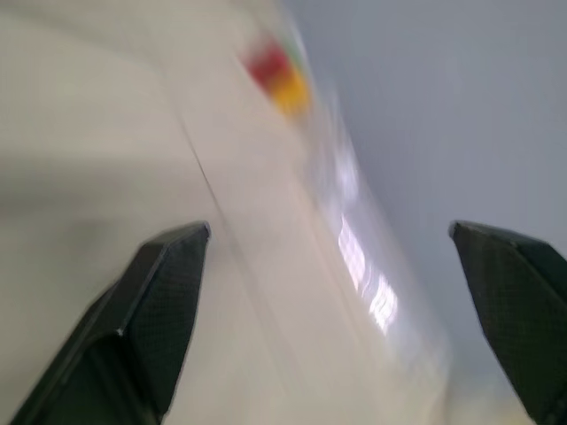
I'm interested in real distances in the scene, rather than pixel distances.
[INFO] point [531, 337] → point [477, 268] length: 2.4 centimetres
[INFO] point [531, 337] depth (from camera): 6.8 centimetres
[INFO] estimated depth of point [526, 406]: 7.1 centimetres
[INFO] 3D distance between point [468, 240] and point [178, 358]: 7.9 centimetres
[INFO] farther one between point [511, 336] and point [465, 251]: point [465, 251]
